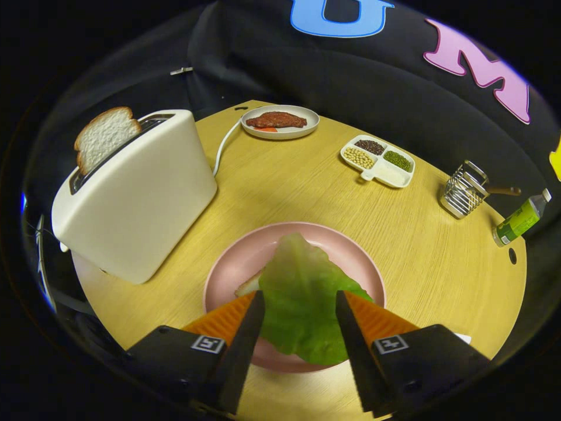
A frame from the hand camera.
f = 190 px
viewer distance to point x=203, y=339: 6.5 cm
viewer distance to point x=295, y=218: 27.6 cm
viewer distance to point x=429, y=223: 27.1 cm
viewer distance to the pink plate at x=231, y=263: 20.9 cm
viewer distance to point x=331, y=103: 50.9 cm
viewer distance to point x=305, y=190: 31.5 cm
